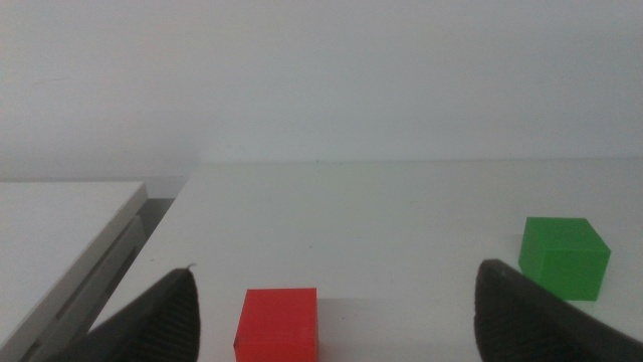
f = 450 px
- In the wrist view, how should the gripper be shifted to sit in line with the red cube @ (x=276, y=324)?
- 0.031 m to the left and 0.109 m down
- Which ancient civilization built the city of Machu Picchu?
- Machu Picchu was built by the Inca civilization in the fifteenth century.
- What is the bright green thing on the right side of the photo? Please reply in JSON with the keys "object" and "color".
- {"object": "cube", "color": "green"}
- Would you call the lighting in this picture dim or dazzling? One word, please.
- Dim
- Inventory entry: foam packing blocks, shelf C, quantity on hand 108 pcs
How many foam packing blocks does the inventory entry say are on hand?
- 108 pcs
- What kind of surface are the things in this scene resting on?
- They are resting on a plain, pale, flat surface like a tabletop.
